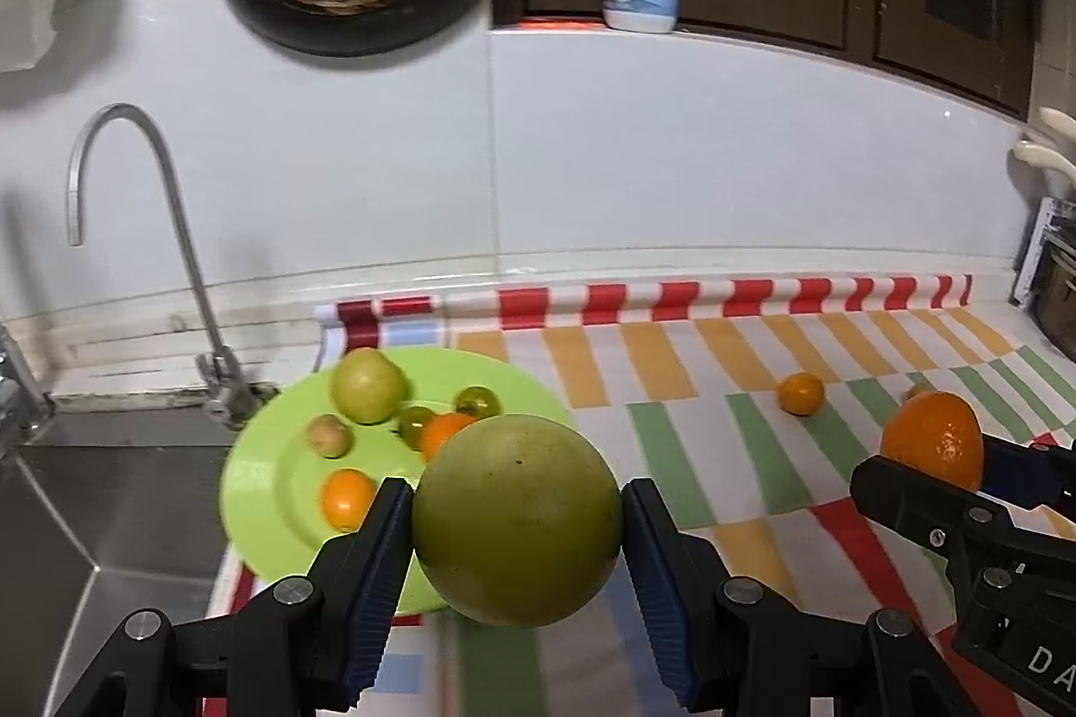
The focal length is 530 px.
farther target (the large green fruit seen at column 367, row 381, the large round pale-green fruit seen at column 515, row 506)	the large green fruit
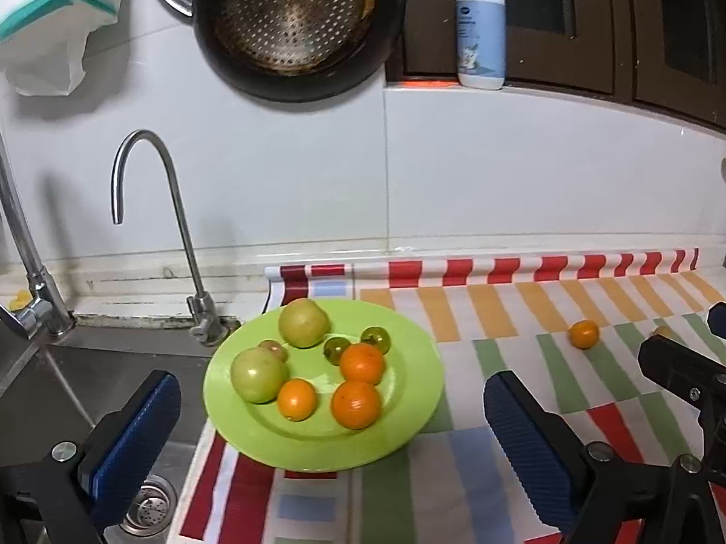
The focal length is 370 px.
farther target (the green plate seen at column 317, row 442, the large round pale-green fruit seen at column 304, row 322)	the large round pale-green fruit
